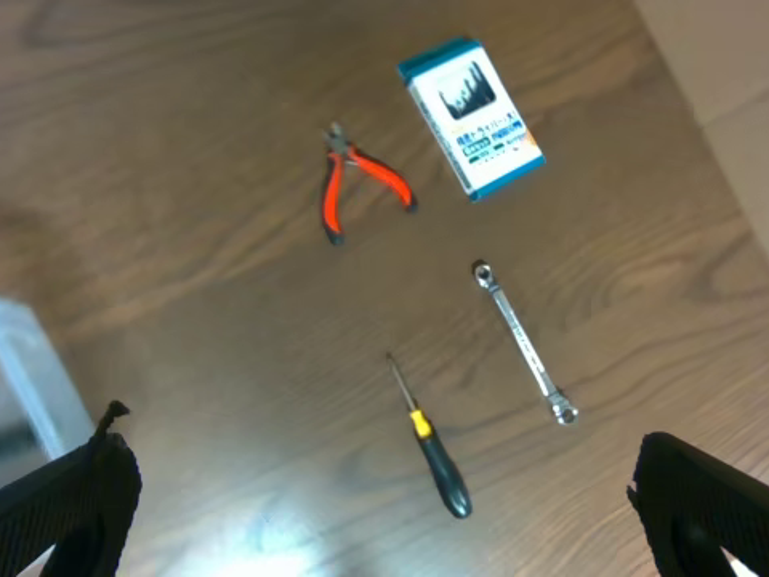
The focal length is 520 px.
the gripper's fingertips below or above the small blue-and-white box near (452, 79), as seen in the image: below
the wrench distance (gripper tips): 42.4 cm
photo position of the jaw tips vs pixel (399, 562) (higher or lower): higher
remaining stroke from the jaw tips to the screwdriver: 26.3 cm
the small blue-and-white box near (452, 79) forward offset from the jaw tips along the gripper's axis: 43.8 cm
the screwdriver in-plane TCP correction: right: 5.5 cm / down: 26.3 cm
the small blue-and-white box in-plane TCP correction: right: 6.2 cm / up: 4.6 cm
